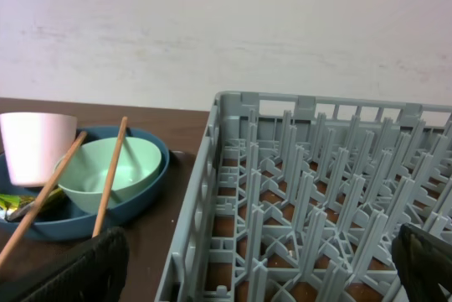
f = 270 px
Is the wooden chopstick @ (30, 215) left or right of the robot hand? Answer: left
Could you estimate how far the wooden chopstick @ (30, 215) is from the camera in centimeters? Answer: 24.2
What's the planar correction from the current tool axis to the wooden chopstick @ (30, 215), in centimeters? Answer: left 20.4, down 8.3
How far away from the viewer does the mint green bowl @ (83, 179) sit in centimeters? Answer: 34.8
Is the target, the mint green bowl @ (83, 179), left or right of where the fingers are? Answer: left
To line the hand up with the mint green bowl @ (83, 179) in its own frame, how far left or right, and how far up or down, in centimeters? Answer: left 22.5, down 10.8
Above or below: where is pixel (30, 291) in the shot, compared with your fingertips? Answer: below
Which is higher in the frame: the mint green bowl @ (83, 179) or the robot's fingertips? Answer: the mint green bowl @ (83, 179)
